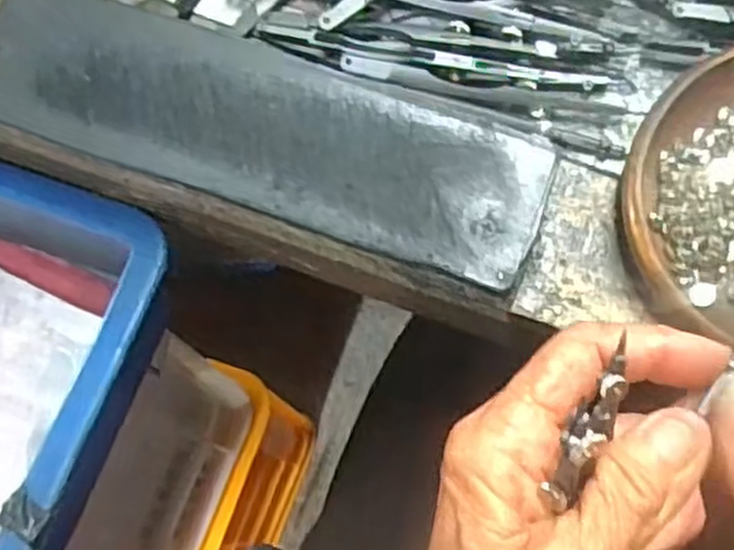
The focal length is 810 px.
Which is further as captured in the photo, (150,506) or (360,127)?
(150,506)

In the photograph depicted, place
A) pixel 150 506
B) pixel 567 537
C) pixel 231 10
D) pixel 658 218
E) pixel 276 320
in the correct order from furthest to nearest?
1. pixel 276 320
2. pixel 150 506
3. pixel 231 10
4. pixel 658 218
5. pixel 567 537

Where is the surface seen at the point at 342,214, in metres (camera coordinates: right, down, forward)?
(-0.008, -0.020, 0.275)

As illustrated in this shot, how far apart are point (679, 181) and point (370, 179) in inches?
4.06

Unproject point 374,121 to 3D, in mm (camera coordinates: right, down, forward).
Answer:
(3, -53, 284)

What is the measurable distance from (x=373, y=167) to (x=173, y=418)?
281mm

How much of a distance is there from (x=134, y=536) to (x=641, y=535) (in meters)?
0.379

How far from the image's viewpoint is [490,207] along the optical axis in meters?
0.274

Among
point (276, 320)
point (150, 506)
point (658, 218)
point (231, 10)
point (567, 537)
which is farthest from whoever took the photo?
point (276, 320)

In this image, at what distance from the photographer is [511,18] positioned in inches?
11.31

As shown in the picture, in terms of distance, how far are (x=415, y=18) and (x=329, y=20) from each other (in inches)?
1.26

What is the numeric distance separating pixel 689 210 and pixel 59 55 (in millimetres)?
226

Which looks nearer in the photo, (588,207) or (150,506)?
(588,207)

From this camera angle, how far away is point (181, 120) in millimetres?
287

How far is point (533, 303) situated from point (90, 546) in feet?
1.003

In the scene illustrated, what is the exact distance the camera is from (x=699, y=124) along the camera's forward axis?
0.278m

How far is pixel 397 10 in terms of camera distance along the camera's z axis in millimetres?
298

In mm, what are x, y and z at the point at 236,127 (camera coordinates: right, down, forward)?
(-45, -52, 287)

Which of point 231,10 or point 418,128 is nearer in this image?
point 418,128

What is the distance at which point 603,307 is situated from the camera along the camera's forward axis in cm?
27.3

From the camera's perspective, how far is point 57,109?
29.0 cm

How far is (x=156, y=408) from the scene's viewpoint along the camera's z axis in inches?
19.03

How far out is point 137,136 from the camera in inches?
11.27
